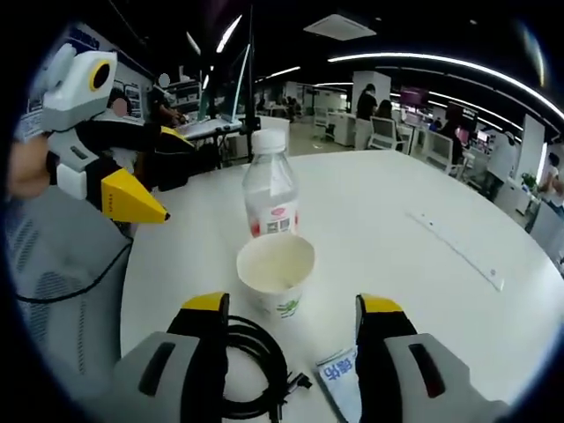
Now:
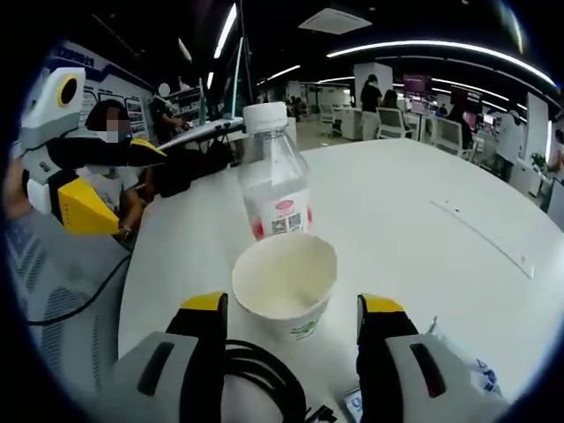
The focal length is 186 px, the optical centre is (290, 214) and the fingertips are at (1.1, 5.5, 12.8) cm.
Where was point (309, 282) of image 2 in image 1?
[293, 271]
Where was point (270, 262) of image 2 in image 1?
[265, 254]
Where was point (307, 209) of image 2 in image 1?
[295, 214]
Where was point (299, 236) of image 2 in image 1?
[288, 236]
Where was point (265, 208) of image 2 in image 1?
[263, 212]
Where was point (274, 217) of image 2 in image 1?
[269, 220]
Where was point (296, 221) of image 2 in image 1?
[286, 224]
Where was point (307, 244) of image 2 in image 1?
[293, 243]
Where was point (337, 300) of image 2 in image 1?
[314, 289]
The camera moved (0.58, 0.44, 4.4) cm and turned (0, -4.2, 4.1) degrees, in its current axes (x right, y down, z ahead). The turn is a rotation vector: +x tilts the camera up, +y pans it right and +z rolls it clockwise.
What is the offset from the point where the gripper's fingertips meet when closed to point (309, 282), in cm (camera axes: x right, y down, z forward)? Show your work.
Match in image 1: (293, 271)
Lens distortion: too large to triangulate
Depth by eye ≈ 14.2 cm
Right of the camera ≈ 1.6 cm
Down from the camera ≈ 5.5 cm
From the fingertips = (right, down, depth) - fingertips = (1.6, 5.5, 14.2) - (1.1, 5.5, 12.8) = (0.5, 0.0, 1.4) cm
Between the fingers? maybe
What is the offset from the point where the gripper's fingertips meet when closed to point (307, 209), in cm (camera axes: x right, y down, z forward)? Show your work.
Match in image 1: (295, 214)
Lens distortion: small
With the camera's turn undone = (295, 214) rotated by (0, 4.2, -4.1) degrees = (309, 213)
Disparity in y = 213 - 209 = 4 px, too small to triangulate
Depth by eye ≈ 15.3 cm
Right of the camera = (x - centre x) × depth / focal length = (307 - 290) × 15.3 / 186 = 1.4 cm
Down from the camera = (y - centre y) × depth / focal length = (209 - 214) × 15.3 / 186 = -0.4 cm
From the fingertips = (right, down, depth) - fingertips = (1.4, -0.4, 15.3) - (1.1, 5.5, 12.8) = (0.3, -5.9, 2.5) cm
Between the fingers? no
